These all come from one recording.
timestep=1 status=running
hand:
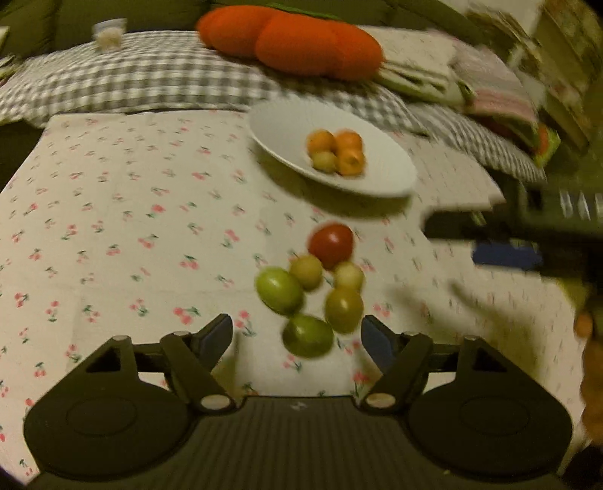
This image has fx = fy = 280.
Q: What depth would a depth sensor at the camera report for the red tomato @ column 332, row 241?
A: 219 millimeters or so.
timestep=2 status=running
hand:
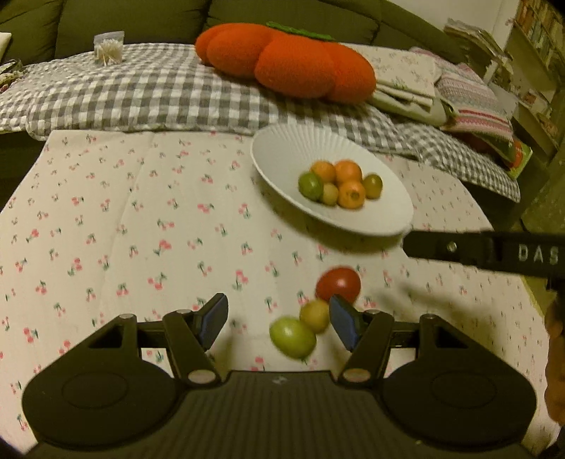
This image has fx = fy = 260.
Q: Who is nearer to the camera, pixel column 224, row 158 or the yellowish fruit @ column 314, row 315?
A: The yellowish fruit @ column 314, row 315 is in front.
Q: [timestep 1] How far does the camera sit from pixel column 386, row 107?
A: Roughly 459 millimeters.
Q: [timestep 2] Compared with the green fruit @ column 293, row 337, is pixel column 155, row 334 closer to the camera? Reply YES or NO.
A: YES
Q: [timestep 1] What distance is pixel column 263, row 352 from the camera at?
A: Depth: 180 millimeters.
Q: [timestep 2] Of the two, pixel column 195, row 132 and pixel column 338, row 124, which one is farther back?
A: The more distant is pixel column 338, row 124.
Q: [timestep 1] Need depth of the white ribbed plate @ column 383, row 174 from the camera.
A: Around 329 millimeters.
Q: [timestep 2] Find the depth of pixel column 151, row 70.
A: That's 351 millimeters.
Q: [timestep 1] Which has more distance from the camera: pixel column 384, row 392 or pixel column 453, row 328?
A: Pixel column 453, row 328 is more distant.
